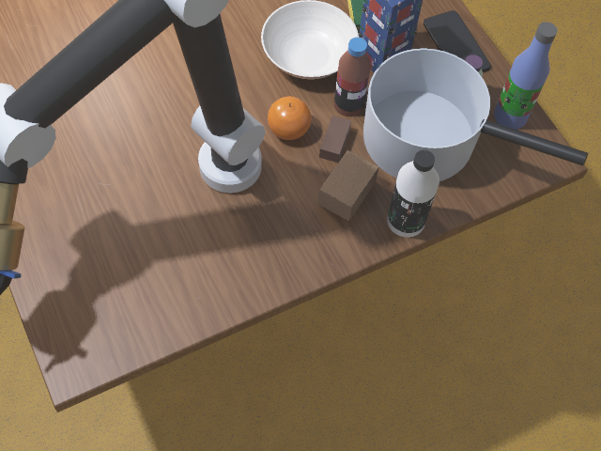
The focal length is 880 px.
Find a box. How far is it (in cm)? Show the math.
Position in the image: (347, 185)
Endpoints: (330, 211), (364, 160)
Size in pixels = sqrt((364 - 330)**2 + (211 - 160)**2) = 61 px
Real size ~ 10.1 cm
Depth = focal length * real size / size in pixels = 880 * 10.1 / 61 = 145.7 cm
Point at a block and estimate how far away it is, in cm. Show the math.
Position in the image: (334, 139)
Endpoints: (328, 159), (342, 118)
Size in pixels = sqrt((342 - 328)**2 + (159 - 118)**2) = 43 px
Real size ~ 7.8 cm
Depth = focal length * real size / size in pixels = 880 * 7.8 / 43 = 159.6 cm
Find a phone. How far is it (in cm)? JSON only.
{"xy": [454, 37], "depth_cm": 163.7}
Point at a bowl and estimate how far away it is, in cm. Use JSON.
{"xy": [307, 38], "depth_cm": 162.7}
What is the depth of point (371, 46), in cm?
155.6
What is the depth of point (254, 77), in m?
1.586
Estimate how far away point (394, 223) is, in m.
1.424
